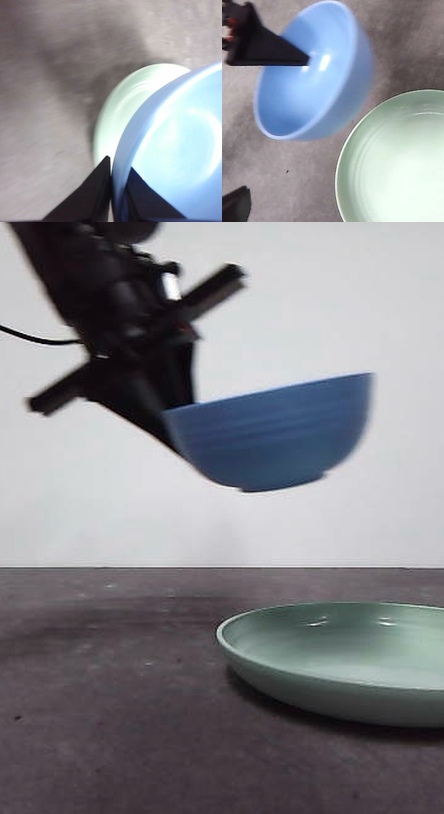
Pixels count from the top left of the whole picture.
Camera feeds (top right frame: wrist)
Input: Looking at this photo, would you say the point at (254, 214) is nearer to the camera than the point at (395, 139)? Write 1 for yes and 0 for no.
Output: 0
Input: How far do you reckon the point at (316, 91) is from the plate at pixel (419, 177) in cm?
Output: 15.6
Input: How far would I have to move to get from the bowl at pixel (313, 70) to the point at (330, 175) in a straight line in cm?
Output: 14.3
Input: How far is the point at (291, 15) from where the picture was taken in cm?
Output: 66.3
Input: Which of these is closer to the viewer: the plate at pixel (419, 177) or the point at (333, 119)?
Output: point at (333, 119)
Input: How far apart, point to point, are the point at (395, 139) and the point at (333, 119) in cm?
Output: 13.3
